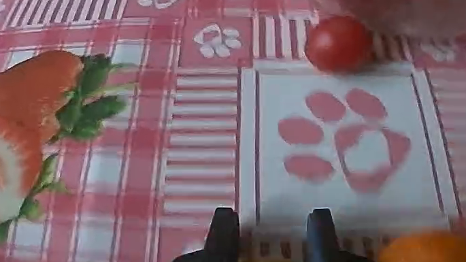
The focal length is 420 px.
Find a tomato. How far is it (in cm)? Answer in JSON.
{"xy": [339, 43], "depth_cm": 15.4}
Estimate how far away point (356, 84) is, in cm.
16.4
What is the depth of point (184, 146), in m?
0.147
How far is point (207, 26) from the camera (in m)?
0.179
